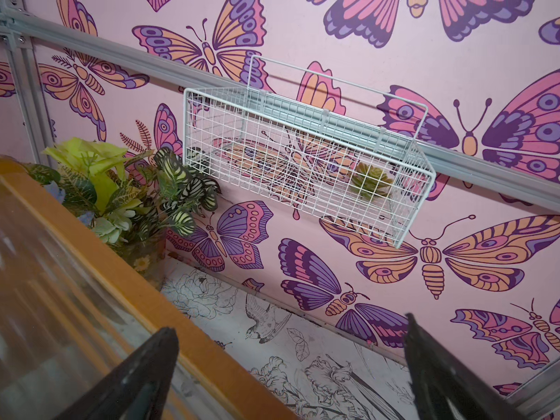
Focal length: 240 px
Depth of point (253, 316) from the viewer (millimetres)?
520 mm.
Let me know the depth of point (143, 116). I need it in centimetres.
51 cm.
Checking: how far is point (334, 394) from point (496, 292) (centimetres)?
35 cm.
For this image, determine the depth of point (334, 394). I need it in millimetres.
428 mm.
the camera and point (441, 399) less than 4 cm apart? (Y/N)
N.
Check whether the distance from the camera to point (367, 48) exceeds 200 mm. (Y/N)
Y.
